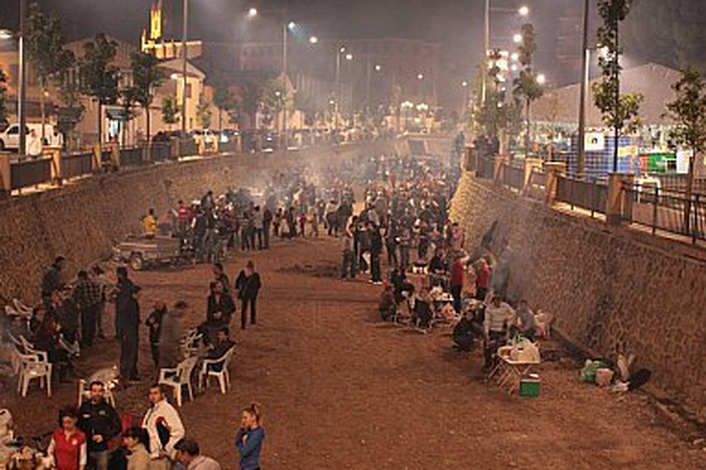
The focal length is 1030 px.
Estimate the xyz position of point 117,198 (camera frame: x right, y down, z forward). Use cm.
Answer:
(-744, -116, 3271)

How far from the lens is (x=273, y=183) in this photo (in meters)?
46.1

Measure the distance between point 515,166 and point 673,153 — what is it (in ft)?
15.9

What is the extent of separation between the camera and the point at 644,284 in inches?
692

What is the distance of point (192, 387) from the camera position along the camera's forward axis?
15662 millimetres

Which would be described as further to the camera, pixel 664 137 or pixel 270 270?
pixel 664 137

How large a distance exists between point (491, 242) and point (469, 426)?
1662 cm

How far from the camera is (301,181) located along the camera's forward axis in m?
46.7

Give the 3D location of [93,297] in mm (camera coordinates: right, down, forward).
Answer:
(-4604, 1111, 18386)

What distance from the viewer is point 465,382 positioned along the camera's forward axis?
1671cm

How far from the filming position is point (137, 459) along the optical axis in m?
9.18

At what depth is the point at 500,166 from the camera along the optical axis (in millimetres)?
34217

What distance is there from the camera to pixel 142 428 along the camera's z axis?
981 centimetres

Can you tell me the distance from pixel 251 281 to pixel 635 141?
1759 centimetres

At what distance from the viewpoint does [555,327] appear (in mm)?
21608

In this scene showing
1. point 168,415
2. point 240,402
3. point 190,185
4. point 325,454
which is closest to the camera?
point 168,415

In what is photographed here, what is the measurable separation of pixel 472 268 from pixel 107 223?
11091 millimetres

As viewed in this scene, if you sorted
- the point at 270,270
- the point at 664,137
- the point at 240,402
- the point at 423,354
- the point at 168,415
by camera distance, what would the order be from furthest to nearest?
the point at 664,137 > the point at 270,270 > the point at 423,354 > the point at 240,402 > the point at 168,415

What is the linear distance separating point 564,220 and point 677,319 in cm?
778

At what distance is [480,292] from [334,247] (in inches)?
523

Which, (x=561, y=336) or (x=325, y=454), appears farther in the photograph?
(x=561, y=336)

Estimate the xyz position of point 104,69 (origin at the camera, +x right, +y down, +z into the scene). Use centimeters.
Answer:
(-1036, -691, 4323)
